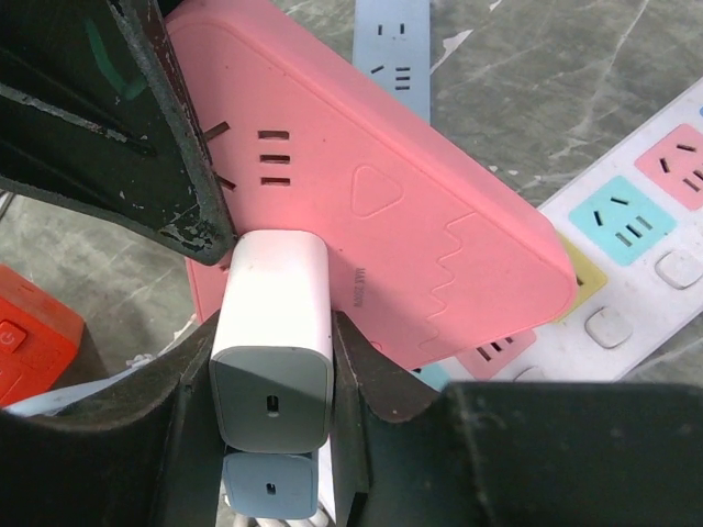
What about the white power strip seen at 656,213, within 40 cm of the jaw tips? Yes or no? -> Yes.
